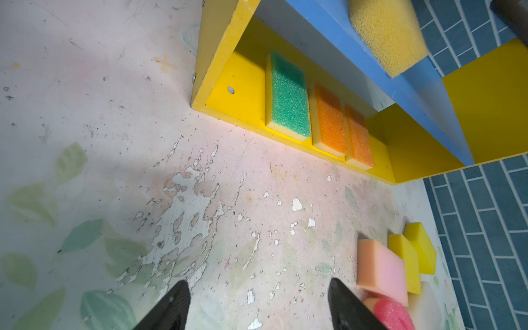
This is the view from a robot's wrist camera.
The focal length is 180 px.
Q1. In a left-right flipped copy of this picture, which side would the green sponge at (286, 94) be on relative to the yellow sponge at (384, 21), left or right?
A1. Right.

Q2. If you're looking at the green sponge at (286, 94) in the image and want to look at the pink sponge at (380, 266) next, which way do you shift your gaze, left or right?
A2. Right.

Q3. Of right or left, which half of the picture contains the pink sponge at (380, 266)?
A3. Right.

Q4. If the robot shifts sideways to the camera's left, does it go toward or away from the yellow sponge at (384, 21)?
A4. Away from.

